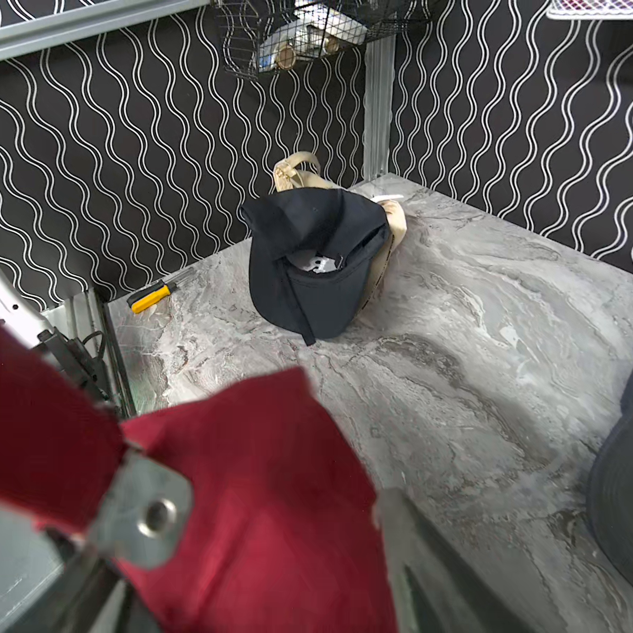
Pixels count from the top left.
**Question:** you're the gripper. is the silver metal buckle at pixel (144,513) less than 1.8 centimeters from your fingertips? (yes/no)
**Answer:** no

